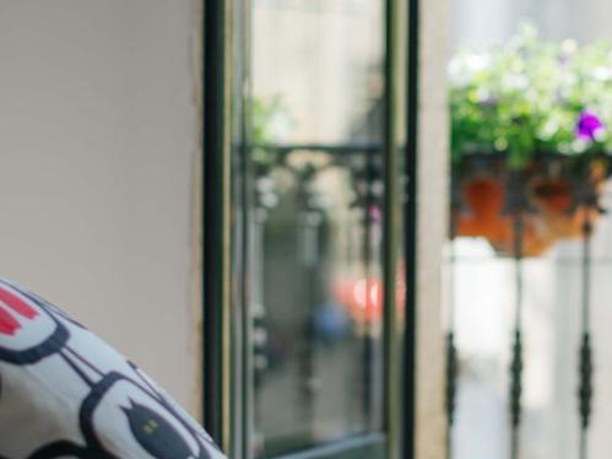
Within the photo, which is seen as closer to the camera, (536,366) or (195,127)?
(195,127)

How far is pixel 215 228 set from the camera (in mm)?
2941

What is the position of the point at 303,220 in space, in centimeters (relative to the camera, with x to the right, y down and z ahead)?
(0, -2, 330)

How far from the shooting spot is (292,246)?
10.8ft

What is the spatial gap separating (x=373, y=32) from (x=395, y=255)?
48 cm

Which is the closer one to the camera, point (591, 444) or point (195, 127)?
point (195, 127)

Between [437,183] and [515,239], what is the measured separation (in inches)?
11.0

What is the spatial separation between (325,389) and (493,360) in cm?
482

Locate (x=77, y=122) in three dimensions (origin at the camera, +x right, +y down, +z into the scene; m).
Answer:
(-0.44, -0.21, 2.98)

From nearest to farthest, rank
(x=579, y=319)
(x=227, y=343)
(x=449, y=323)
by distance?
(x=227, y=343)
(x=449, y=323)
(x=579, y=319)

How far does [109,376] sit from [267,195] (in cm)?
181

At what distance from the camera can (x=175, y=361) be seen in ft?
9.72

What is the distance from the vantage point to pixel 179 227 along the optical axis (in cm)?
296

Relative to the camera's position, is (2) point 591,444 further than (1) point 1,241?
Yes

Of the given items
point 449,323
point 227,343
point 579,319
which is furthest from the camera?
point 579,319

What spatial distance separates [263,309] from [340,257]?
0.72 feet

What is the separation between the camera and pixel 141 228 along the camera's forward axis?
297 centimetres

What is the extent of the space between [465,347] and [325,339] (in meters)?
4.72

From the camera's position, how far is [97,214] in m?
2.98

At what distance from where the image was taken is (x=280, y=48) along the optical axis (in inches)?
126

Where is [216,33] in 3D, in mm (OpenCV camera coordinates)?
(-171, -380, 2952)

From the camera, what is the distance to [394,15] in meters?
3.01

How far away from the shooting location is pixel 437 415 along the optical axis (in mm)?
3540
